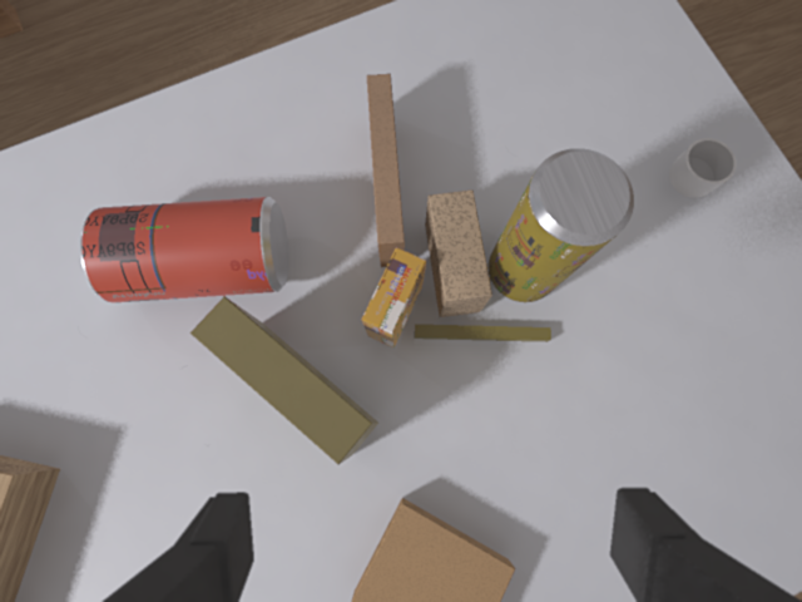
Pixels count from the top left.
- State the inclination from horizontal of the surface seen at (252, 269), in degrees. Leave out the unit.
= 47
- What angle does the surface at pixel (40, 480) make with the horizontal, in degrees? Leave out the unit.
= 90
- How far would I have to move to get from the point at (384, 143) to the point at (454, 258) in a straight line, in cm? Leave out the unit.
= 9.5
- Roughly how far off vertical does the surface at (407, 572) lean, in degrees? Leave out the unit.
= 90
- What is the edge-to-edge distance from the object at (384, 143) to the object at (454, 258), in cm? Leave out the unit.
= 1.9
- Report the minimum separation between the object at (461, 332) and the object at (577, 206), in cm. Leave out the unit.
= 1.9
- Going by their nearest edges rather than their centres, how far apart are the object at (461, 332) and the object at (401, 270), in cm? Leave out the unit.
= 0.7
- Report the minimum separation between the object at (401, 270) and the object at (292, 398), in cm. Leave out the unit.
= 4.2
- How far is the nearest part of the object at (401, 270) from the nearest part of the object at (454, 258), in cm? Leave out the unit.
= 0.9
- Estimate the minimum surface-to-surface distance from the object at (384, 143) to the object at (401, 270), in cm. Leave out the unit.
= 0.7
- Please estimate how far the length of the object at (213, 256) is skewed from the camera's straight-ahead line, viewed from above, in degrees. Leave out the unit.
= 86
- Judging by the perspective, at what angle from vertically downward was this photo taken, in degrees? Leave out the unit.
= 13
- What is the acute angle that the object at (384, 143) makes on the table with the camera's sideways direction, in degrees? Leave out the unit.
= 86
